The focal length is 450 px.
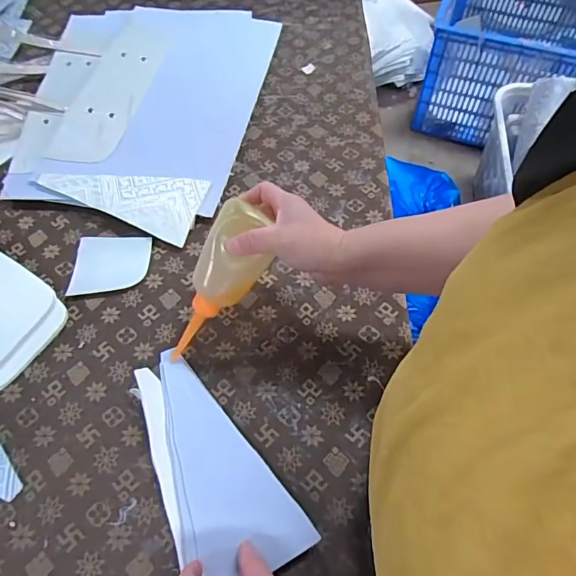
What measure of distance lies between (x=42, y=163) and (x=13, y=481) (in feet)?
1.369

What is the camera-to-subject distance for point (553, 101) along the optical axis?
3.924 feet

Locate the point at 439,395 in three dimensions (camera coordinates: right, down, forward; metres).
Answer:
(0.068, 0.049, 0.203)

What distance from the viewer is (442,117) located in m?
1.618

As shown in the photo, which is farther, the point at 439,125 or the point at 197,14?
the point at 439,125

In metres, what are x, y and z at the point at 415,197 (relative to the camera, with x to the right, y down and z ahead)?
(0.384, -0.273, 1.361)

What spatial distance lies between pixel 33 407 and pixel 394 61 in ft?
5.307

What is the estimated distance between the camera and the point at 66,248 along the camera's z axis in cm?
58.6

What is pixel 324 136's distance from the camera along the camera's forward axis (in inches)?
26.27

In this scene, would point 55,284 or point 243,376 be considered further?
point 55,284

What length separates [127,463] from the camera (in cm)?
45.7

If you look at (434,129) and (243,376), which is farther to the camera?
(434,129)

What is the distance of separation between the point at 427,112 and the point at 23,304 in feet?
4.956

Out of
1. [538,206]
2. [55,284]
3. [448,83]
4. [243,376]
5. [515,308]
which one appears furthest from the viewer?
[448,83]

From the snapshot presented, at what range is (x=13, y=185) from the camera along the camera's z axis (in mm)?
618

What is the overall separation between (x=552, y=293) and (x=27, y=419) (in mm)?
507

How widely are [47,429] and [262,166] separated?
1.392 ft

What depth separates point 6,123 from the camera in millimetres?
669

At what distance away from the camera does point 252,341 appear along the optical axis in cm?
51.9

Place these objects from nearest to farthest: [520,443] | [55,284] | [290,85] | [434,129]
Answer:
1. [520,443]
2. [55,284]
3. [290,85]
4. [434,129]

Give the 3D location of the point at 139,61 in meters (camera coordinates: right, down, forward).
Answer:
(-0.239, -0.366, 0.727)

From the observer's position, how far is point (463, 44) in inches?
54.42

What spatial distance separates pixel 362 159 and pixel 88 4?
0.630 metres
